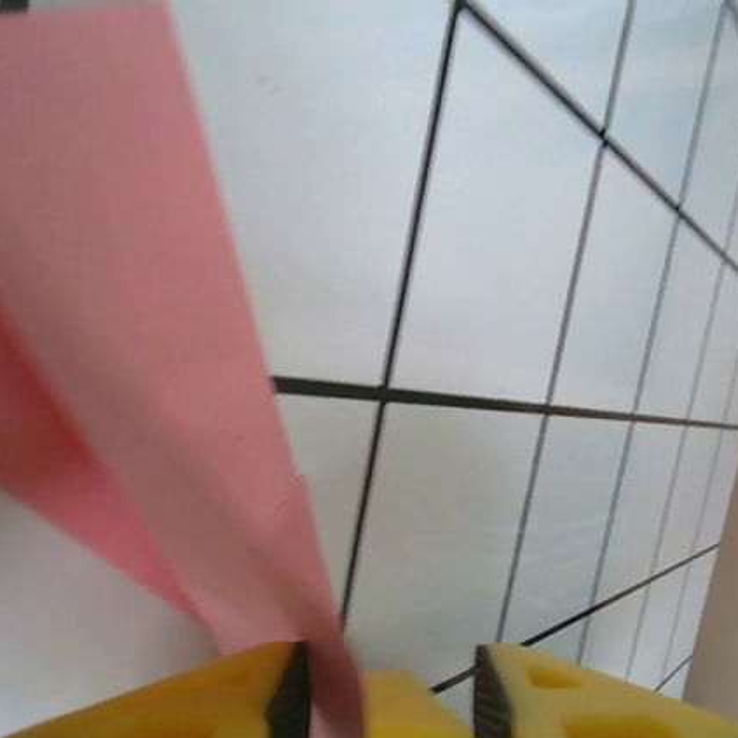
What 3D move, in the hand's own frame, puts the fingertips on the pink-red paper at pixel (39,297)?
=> left: 5.4 cm; up: 4.3 cm; forward: 3.4 cm
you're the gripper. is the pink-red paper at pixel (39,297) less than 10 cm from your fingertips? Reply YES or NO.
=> YES
